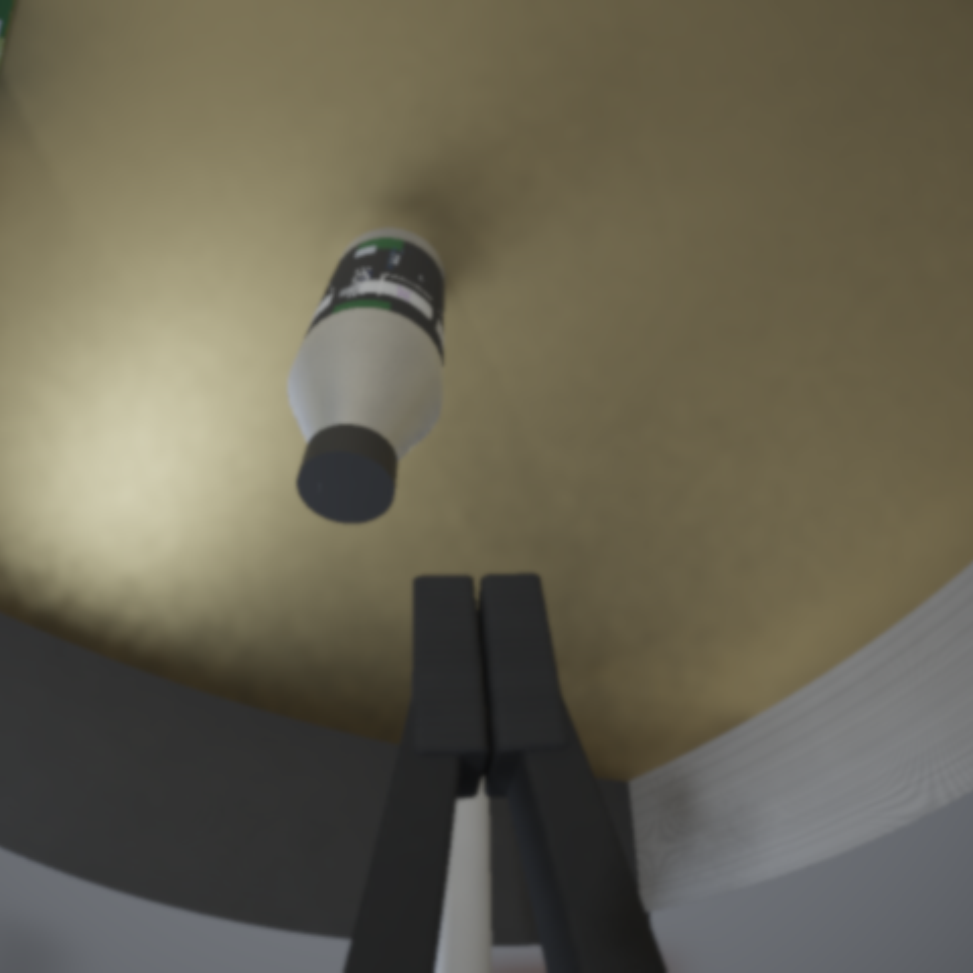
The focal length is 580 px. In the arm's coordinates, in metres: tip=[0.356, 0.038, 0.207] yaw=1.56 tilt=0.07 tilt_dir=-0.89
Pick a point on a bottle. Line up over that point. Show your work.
Bottle: pixel (369, 373)
Where the gripper would land: (459, 237)
Offset right in the image ≈ -0.031 m
Offset up in the image ≈ -0.003 m
Image right, in the arm's axes = (cos(yaw), sin(yaw)) = (cos(1.56), sin(1.56)) = (0.011, 1.000)
Image up, in the arm's axes = (-sin(yaw), cos(yaw)) = (-1.000, 0.011)
Move = offset right · image right + offset up · image up = -0.031 · (0.011, 1.000) + (-0.003) · (-1.000, 0.011) = (0.003, -0.031) m
Target = tip + move = (0.356, 0.038) + (0.003, -0.031) = (0.359, 0.007) m
Length of the move = √(0.003² + (-0.031)²) = 0.031 m
Lined up to begin with (within 0.02 m)? 0.031 ≥ 0.02, so no
